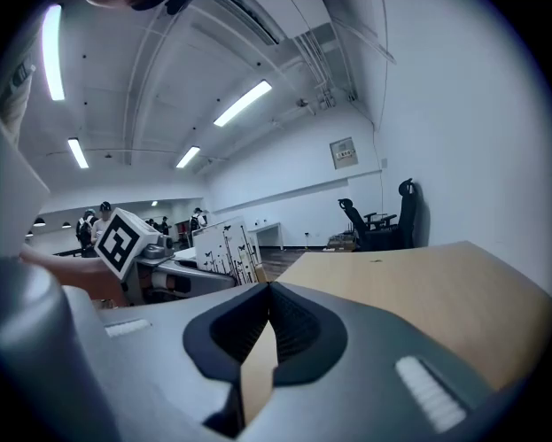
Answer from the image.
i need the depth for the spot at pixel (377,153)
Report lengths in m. 1.886
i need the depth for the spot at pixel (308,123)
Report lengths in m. 2.433
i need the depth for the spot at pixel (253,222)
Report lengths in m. 3.913
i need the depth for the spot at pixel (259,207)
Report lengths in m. 3.694
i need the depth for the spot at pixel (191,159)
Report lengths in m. 3.670
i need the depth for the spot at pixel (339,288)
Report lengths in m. 0.433
